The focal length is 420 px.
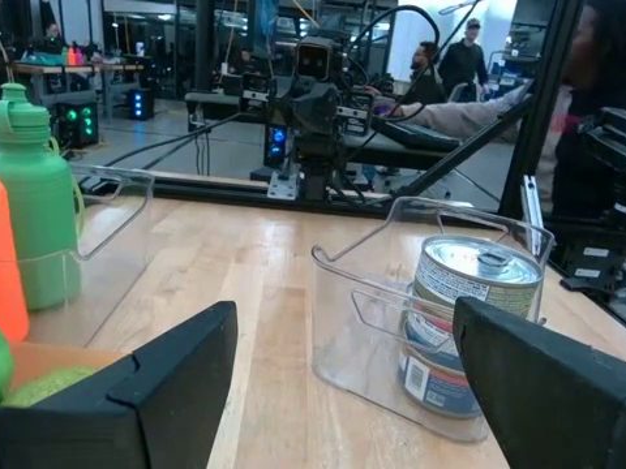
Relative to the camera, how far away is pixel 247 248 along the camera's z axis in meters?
0.58

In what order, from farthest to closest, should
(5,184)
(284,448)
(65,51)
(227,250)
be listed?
(65,51) > (227,250) > (5,184) > (284,448)

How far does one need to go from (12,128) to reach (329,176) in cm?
50.7

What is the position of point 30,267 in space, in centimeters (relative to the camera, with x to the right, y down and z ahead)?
(-24.5, 2.9, 35.8)

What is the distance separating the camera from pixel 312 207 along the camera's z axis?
2.451ft

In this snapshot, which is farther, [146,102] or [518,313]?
[146,102]

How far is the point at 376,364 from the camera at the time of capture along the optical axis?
0.36 meters

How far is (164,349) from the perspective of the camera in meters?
0.07

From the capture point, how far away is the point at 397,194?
2.553 ft

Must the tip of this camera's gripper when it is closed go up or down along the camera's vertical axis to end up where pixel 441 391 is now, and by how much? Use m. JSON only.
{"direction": "down", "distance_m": 0.097}

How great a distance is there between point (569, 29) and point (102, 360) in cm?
76.9

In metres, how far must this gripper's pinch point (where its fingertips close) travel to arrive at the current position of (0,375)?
0.22

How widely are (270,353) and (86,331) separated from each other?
164 millimetres

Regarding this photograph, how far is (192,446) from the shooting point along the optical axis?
0.08 metres

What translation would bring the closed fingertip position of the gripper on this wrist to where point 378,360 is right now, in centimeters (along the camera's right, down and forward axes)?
(4.8, 8.6, 24.8)

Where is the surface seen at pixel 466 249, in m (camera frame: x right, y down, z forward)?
(0.117, 0.012, 0.326)

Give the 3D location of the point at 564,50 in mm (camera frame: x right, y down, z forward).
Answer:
(393, -289, 668)

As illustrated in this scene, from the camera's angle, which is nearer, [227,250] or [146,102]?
[227,250]

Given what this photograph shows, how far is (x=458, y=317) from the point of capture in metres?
0.10

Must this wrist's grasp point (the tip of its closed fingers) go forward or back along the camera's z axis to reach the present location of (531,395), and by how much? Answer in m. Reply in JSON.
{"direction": "back", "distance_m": 0.035}

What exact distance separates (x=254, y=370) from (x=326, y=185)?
465 millimetres

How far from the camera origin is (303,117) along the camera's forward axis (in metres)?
0.53

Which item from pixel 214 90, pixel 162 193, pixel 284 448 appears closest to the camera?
pixel 284 448

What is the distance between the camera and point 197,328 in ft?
0.28

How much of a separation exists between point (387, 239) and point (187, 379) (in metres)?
0.61

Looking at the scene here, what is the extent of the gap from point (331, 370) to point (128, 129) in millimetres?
4869

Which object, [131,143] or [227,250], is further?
[131,143]
